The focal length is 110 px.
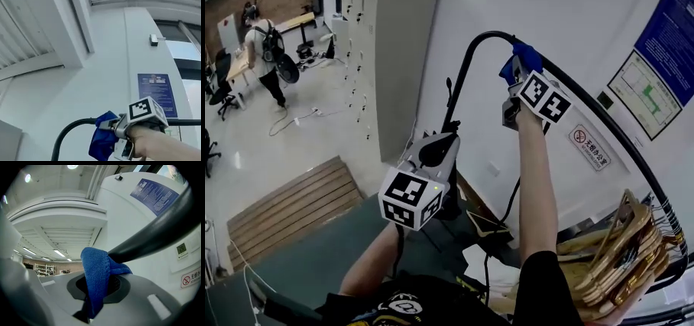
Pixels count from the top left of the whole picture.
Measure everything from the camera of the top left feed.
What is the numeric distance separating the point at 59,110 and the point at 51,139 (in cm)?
28.1

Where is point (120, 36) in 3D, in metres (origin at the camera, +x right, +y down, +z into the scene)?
(0.281, -0.657, 1.602)

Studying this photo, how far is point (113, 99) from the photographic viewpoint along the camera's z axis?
916 mm

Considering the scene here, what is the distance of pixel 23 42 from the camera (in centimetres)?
137.3

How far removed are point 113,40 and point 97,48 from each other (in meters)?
0.27

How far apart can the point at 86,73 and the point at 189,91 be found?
53.27 inches

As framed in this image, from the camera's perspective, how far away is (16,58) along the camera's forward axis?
1.59 metres

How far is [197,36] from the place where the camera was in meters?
2.11

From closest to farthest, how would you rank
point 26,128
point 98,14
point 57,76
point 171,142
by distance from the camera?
1. point 171,142
2. point 26,128
3. point 57,76
4. point 98,14

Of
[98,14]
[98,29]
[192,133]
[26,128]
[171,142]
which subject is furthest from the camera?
[98,14]

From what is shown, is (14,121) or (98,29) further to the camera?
(98,29)

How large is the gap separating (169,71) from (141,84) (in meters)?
0.34

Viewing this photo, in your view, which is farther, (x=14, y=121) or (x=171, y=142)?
(x=14, y=121)

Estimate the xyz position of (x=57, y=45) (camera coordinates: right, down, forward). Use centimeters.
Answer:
(-43.2, -37.0, 111.0)

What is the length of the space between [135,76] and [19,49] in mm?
1637

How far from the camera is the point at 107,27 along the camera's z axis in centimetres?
189.5

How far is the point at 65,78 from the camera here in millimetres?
1242

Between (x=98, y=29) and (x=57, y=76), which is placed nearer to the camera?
(x=57, y=76)

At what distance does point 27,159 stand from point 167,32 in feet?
11.02

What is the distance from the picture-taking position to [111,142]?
0.865 feet

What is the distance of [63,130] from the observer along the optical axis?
35.3 centimetres

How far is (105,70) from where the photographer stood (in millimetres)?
1173

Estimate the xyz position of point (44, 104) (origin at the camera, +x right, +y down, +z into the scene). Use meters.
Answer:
(-0.591, 0.222, 1.064)
